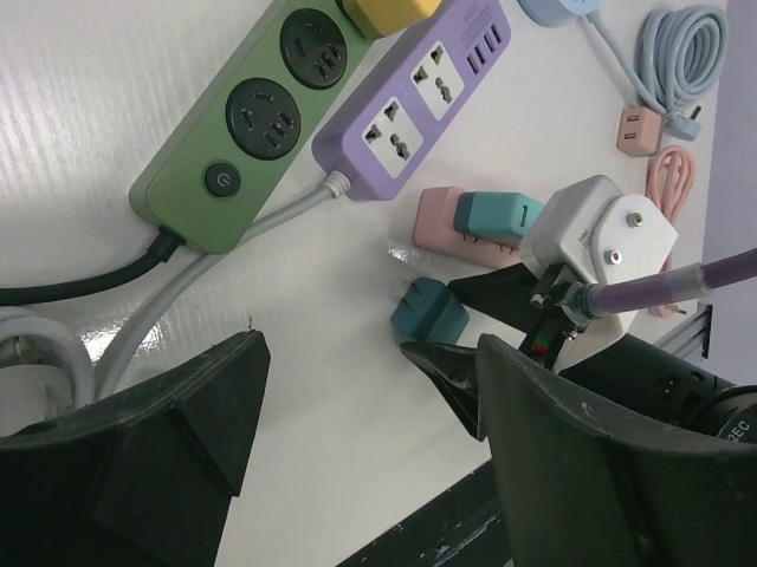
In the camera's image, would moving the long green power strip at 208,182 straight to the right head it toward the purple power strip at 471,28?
Yes.
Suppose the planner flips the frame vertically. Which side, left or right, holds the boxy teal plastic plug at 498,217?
Right.
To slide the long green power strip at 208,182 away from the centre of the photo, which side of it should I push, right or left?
Right.
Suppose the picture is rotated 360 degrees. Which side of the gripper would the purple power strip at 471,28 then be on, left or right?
Right.
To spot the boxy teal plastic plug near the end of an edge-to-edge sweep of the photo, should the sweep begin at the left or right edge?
Left.
